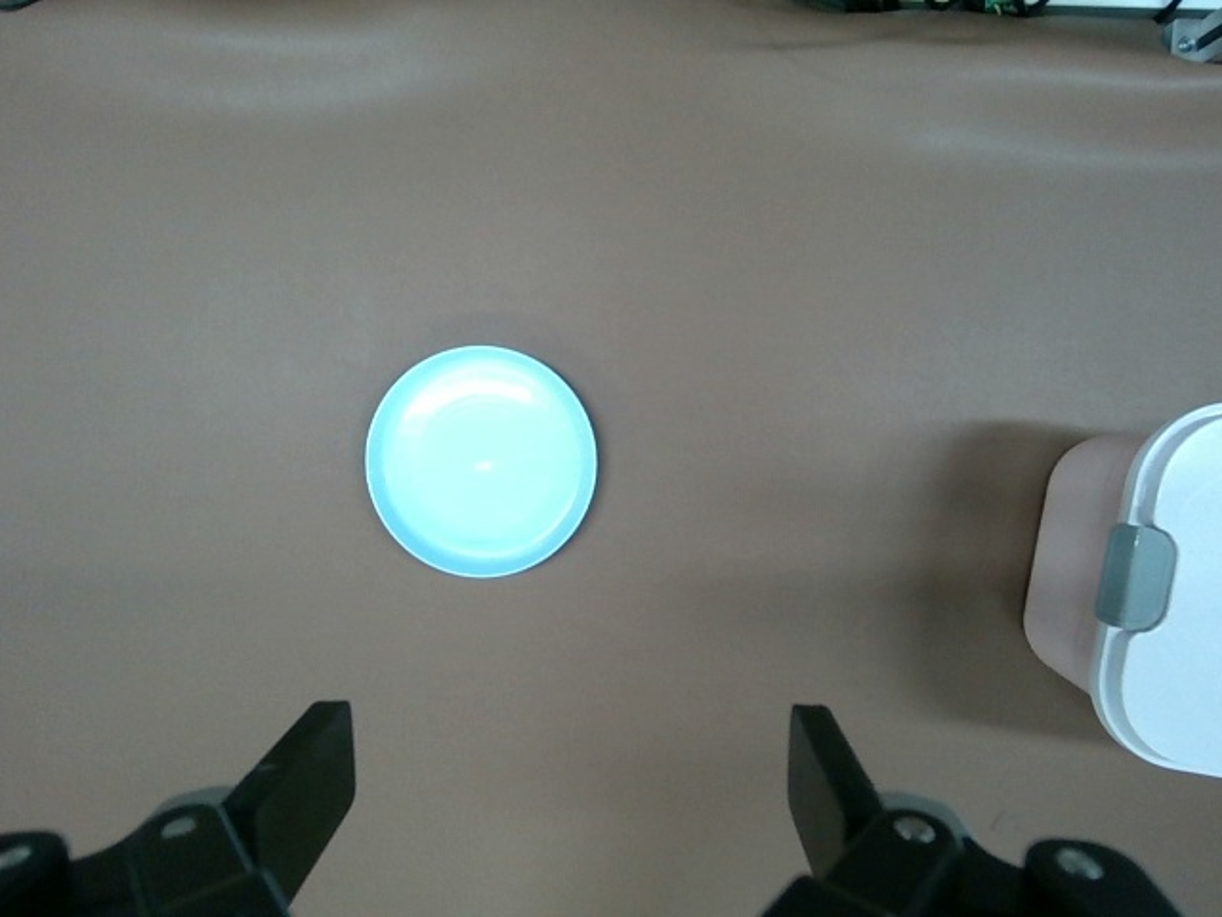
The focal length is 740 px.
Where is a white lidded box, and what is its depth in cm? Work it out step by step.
Pixel: (1165, 595)
Edge pixels: (1123, 436), (1123, 746)
Apparent span = 746 - 436 = 310 px
Actual span ≈ 21.0 cm
Depth = focal length · actual span / apparent span = 740 · 21.0 / 310 = 50.1 cm
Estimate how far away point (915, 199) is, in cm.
59.8
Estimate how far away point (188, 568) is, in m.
0.62
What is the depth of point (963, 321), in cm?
60.3
